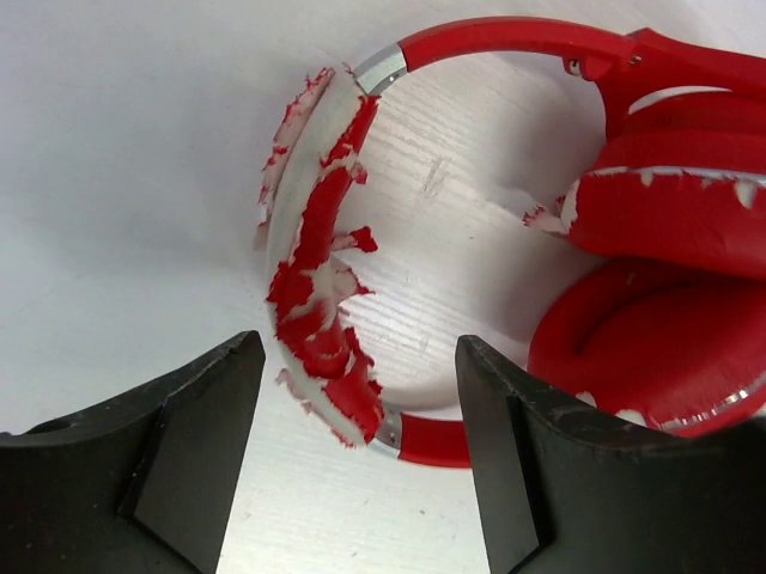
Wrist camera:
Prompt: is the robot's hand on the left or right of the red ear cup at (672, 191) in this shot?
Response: Left.

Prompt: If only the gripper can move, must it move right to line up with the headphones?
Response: Yes.

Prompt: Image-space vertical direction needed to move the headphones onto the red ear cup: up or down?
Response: Up.

